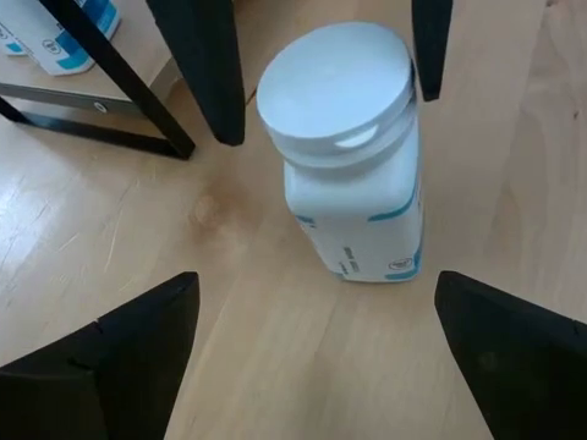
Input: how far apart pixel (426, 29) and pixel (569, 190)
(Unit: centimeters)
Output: About 10.2cm
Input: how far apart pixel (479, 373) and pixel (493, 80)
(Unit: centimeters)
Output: About 14.9cm
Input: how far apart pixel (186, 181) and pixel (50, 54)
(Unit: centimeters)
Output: About 9.6cm
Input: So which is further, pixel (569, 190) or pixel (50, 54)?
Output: Pixel (50, 54)
